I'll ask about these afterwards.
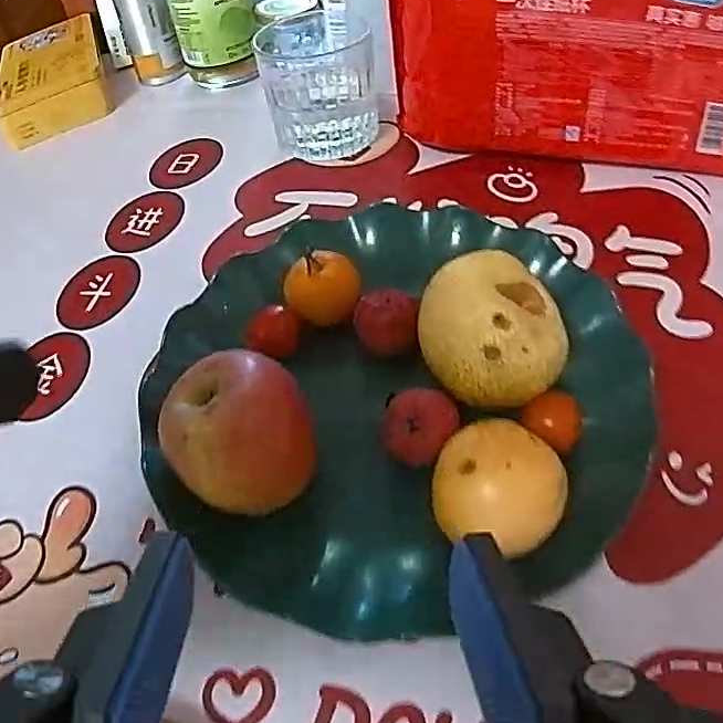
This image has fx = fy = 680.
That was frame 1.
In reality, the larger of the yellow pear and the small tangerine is the yellow pear.
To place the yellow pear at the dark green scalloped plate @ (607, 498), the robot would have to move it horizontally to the right in the image.
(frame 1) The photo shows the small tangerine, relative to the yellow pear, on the left.
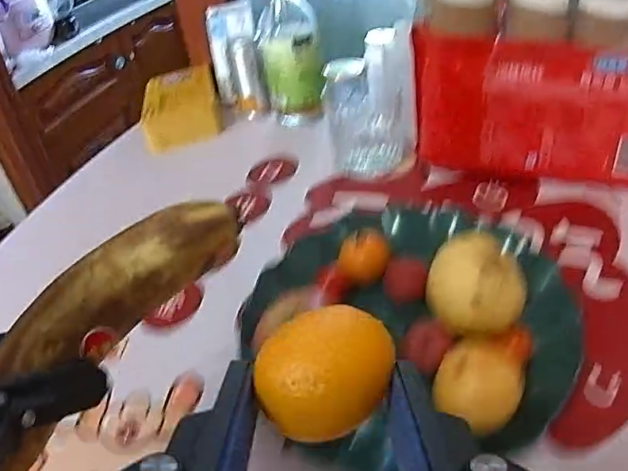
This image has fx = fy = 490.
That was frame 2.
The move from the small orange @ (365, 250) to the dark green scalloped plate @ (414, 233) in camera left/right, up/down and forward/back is 1.7in right, 0.6in up and 1.2in forward.
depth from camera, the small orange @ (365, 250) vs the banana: farther
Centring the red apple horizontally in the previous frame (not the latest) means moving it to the right.
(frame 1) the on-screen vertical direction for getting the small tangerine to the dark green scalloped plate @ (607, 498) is down
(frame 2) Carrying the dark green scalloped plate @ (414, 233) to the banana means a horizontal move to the left in the frame.
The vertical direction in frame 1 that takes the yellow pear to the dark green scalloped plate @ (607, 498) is down.
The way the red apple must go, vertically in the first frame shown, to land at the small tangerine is up.
